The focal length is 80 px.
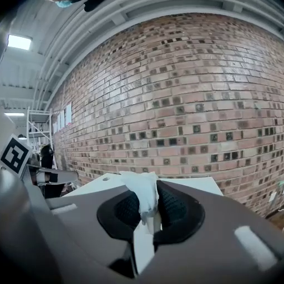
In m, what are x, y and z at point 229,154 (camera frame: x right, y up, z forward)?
(0.499, -0.077, 0.330)

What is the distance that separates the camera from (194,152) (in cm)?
41.9

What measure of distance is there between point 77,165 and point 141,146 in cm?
100.9

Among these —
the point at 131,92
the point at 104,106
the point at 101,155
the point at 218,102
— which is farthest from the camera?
the point at 101,155

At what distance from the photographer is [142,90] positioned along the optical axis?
51.4cm

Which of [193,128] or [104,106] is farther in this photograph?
[104,106]

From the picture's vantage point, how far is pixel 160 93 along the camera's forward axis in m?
0.47

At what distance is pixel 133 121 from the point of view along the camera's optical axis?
22.08 inches

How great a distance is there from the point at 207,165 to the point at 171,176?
0.756 feet

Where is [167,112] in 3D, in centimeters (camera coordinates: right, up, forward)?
(15.1, 17.4, 46.3)

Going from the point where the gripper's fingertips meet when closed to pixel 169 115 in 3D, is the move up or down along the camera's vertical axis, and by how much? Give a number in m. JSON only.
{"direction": "up", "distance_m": 0.210}

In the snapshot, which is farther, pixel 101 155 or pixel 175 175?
pixel 101 155

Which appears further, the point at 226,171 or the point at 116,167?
the point at 116,167

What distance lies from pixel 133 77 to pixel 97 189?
0.79 m

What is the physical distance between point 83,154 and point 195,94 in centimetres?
116.9

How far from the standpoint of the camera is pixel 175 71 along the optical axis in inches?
16.17

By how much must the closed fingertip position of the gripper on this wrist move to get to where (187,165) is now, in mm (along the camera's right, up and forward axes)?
(264, -96, 336)

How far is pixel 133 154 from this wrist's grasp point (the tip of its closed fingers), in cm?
48.5

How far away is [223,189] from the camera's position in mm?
348

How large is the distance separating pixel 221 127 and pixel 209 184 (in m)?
0.32

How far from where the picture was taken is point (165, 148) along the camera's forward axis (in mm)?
489

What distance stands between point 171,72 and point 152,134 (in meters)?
0.43

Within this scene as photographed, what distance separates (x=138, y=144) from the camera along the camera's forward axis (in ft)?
1.85

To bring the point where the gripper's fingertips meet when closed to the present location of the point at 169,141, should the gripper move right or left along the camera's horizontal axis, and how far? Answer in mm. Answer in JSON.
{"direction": "right", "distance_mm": 156}

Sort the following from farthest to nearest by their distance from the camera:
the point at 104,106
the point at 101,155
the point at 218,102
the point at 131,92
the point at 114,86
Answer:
1. the point at 101,155
2. the point at 104,106
3. the point at 114,86
4. the point at 131,92
5. the point at 218,102

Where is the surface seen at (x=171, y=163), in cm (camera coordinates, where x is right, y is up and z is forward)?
(17.7, -13.3, 48.5)

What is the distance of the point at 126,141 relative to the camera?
1.983ft
